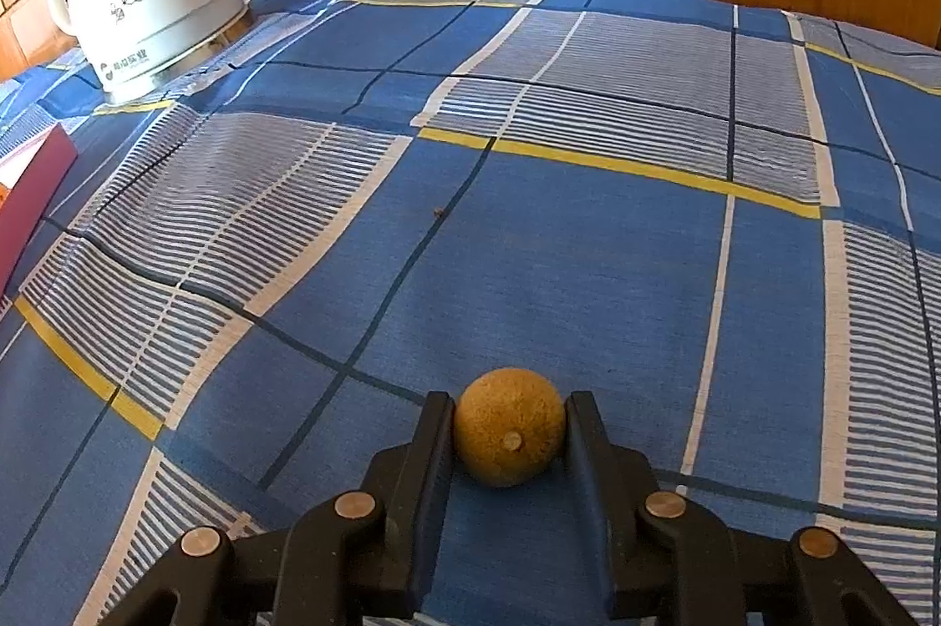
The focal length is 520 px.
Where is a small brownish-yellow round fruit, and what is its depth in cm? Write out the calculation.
Pixel: (511, 412)
Edge pixels: (480, 376), (536, 473)
Span in pixels = √((536 - 480)² + (473 - 376)²) = 112 px
Physical span ≈ 2.5 cm
Distance from the camera = focal length × physical span / span in pixels = 520 × 2.5 / 112 = 11.6 cm
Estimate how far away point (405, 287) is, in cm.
15.7
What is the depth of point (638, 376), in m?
0.130
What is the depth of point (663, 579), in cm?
6.4
